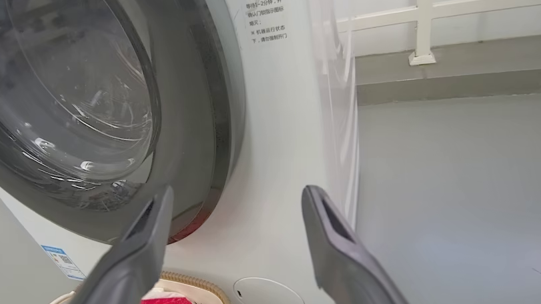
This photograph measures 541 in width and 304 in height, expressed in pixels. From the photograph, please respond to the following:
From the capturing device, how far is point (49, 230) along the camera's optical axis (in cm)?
56.7

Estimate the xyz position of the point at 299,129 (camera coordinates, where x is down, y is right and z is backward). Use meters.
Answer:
(-0.022, 0.026, -0.320)

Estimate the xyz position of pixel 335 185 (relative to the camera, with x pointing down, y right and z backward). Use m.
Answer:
(0.039, 0.073, -0.390)

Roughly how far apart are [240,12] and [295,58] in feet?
0.19

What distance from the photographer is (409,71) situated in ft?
3.80

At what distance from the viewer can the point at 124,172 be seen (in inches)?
16.37

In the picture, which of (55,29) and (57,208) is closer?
(55,29)

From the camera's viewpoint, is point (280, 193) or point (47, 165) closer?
point (280, 193)

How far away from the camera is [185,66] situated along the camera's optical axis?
0.842 ft

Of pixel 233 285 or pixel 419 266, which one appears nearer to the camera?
pixel 233 285

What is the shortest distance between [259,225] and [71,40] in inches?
12.51

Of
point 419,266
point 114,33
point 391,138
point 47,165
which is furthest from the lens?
point 391,138

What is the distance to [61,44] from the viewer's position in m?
0.37

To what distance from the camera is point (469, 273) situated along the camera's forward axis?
0.59 meters

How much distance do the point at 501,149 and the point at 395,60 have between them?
1.700 feet

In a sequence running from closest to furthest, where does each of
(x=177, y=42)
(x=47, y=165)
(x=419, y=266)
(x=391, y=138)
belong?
(x=177, y=42) → (x=47, y=165) → (x=419, y=266) → (x=391, y=138)

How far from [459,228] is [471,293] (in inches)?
5.87

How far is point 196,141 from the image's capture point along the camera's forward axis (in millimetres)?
297

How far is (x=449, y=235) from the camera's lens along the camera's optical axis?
2.177 ft

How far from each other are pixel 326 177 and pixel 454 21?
1149 mm

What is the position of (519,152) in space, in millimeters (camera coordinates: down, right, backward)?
(2, 580, -834)

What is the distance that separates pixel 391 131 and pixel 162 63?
865 millimetres

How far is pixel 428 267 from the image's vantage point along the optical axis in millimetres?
614
